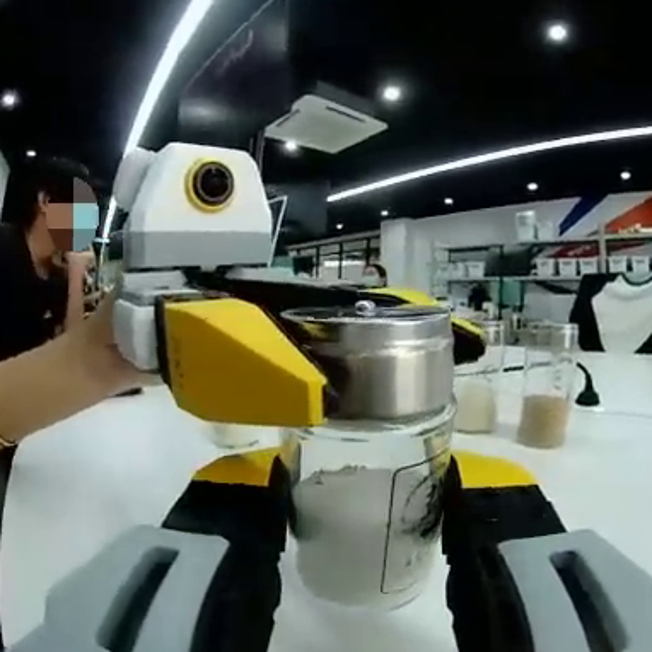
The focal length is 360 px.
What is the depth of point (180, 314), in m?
0.073
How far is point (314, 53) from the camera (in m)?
2.497
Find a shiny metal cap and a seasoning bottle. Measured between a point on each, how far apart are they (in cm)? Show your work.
Shiny metal cap: pixel (372, 366), depth ≈ 7.3 cm
Seasoning bottle: pixel (364, 521), depth ≈ 7.6 cm
Difference across the image ≈ 4.2 cm
Depth difference = 7.6 − 7.3 = 0.3 cm
Distance = √(difference across the image² + depth difference²) = √(4.2² + 0.3²) = 4.2 cm
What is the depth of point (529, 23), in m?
1.919
